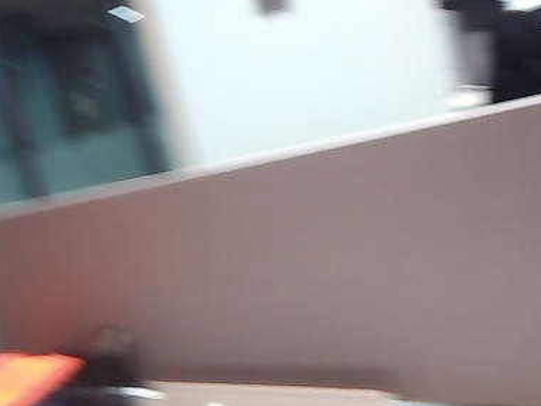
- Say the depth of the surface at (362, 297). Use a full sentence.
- The distance between the lens and the surface at (362, 297) is 74.9 centimeters.
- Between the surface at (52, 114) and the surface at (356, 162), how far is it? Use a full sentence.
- The surface at (356, 162) and the surface at (52, 114) are 398.0 centimeters apart.
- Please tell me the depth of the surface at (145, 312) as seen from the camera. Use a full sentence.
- The camera's distance to the surface at (145, 312) comes out to 95.8 centimeters.
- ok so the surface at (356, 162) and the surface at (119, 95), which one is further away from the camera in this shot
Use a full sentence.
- Given the surface at (356, 162) and the surface at (119, 95), the farther one from the lens is the surface at (119, 95).
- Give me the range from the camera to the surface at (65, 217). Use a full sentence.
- From the viewpoint of this photo, the surface at (65, 217) is 98.8 centimeters away.
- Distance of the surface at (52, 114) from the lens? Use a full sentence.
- The camera is separated from the surface at (52, 114) by 432.5 centimeters.
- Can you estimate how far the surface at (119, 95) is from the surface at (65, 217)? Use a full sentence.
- Going straight from the surface at (65, 217) to the surface at (119, 95) covers 382.7 centimeters.
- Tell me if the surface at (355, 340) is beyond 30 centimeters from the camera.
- yes
